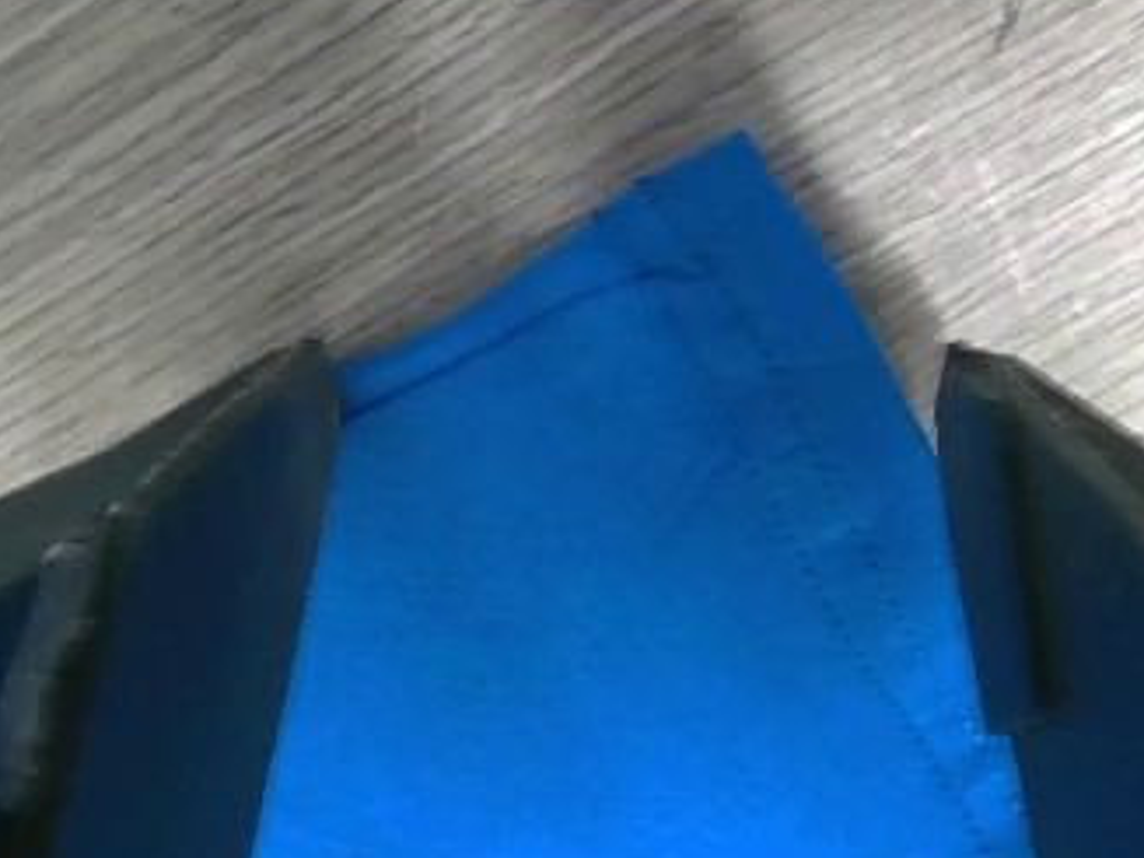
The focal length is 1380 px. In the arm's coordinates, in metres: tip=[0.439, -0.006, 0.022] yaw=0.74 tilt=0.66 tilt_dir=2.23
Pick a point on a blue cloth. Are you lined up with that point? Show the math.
Blue cloth: pixel (641, 789)
Where the gripper would land, going straight down: (630, 373)
Offset right in the picture ≈ 0.003 m
Offset up in the picture ≈ -0.055 m
Picture right, in the arm's axes = (cos(yaw), sin(yaw)) = (cos(0.74), sin(0.74)) = (0.738, 0.674)
Picture up, in the arm's axes = (-sin(yaw), cos(yaw)) = (-0.674, 0.738)
Move = offset right × picture right + offset up × picture up = 0.003 × (0.738, 0.674) + (-0.055) × (-0.674, 0.738) = (0.039, -0.039) m
Target = tip + move = (0.439, -0.006) + (0.039, -0.039) = (0.478, -0.045) m
Distance to move = √(0.039² + (-0.039)²) = 0.055 m
Lined up (within 0.02 m)? 0.055 ≥ 0.02, so no
